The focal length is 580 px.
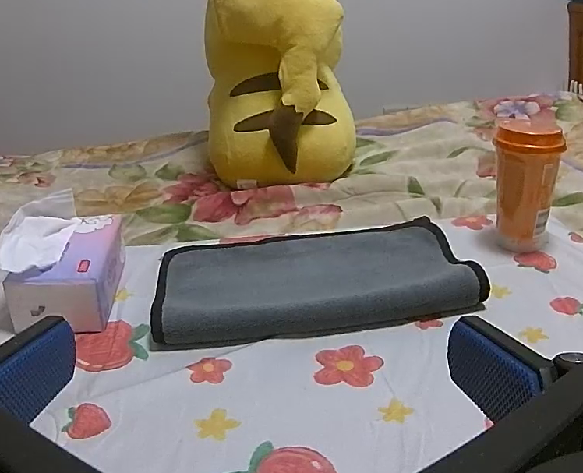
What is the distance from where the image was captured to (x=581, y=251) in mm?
611

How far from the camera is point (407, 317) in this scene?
0.513 m

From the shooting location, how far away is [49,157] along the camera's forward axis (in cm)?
107.7

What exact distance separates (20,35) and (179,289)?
1525 millimetres

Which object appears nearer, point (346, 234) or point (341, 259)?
point (341, 259)

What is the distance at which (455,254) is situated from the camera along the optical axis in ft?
2.069

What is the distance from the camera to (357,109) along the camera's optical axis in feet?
6.448

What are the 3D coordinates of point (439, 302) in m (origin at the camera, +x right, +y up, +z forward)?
(0.133, -0.061, 0.510)

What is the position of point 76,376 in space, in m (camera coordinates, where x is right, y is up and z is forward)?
(-0.174, -0.117, 0.443)

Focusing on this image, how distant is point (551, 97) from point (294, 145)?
0.713m

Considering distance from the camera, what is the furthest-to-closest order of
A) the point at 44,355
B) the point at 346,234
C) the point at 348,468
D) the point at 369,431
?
1. the point at 346,234
2. the point at 369,431
3. the point at 348,468
4. the point at 44,355

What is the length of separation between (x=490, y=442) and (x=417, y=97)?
201.6 cm

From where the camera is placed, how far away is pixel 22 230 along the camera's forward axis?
1.748ft

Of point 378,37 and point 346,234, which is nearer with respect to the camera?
point 346,234

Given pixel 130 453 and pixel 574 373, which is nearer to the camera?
pixel 574 373

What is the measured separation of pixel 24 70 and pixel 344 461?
177.4 cm

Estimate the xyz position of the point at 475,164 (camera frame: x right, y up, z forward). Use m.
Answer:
(0.313, 0.118, 0.949)

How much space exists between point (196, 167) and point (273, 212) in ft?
0.857

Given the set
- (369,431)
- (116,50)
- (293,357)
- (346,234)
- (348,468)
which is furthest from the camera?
(116,50)

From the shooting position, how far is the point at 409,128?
112.1 cm

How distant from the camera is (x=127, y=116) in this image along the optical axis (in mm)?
1835

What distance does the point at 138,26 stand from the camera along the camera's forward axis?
1.723 m

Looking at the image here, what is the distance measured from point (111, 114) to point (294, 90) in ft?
3.869
